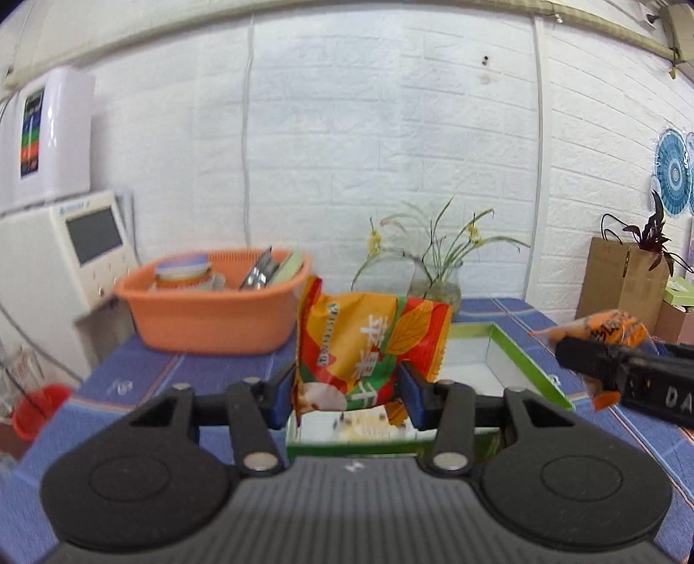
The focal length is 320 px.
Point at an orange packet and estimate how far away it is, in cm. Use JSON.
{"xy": [369, 347], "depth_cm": 14.2}
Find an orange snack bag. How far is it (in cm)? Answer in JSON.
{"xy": [607, 328], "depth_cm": 13.7}
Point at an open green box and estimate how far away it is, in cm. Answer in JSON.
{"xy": [527, 362], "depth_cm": 35.4}
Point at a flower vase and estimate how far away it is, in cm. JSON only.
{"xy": [436, 286], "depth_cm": 59.8}
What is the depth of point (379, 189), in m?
0.651
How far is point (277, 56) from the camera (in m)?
0.535
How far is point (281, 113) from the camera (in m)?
0.581
